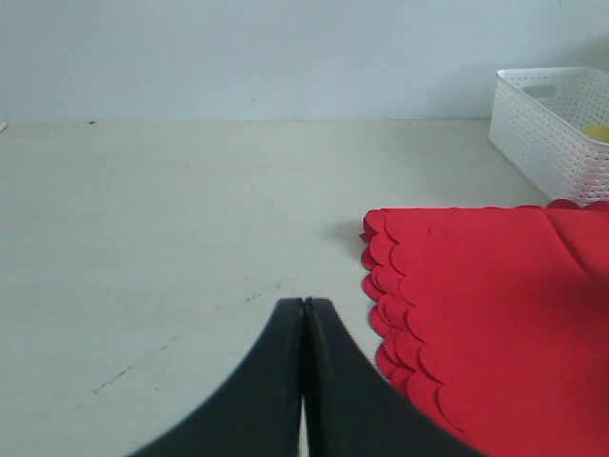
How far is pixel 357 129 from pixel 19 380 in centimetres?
48.9

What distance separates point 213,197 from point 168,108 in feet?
0.704

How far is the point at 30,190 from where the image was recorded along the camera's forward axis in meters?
0.526

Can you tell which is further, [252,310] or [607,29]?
[607,29]

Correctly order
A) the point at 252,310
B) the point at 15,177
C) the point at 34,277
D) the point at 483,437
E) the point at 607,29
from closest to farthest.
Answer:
the point at 483,437, the point at 252,310, the point at 34,277, the point at 15,177, the point at 607,29

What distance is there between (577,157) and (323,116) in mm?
335

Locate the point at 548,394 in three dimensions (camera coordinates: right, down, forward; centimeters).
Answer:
(16.6, 12.7, 32.0)

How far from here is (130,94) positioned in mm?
650

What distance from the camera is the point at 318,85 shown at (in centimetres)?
65.6

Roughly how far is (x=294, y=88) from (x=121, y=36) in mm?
232

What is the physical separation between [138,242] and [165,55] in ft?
0.949

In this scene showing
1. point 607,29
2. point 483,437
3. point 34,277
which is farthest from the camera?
point 607,29

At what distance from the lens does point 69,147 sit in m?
0.611

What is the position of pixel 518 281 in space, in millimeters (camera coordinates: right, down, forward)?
(186, 64, 408)

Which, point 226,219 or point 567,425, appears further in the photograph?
point 226,219

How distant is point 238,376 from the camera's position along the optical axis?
0.080 meters

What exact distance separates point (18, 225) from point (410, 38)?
515mm

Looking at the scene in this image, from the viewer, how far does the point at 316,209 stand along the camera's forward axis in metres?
0.501

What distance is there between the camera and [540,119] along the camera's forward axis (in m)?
0.519

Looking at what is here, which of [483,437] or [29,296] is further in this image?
[29,296]

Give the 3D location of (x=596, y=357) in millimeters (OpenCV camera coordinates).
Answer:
(215, 110, 346)

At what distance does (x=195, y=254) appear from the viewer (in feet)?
1.441

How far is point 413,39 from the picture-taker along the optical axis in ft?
2.059
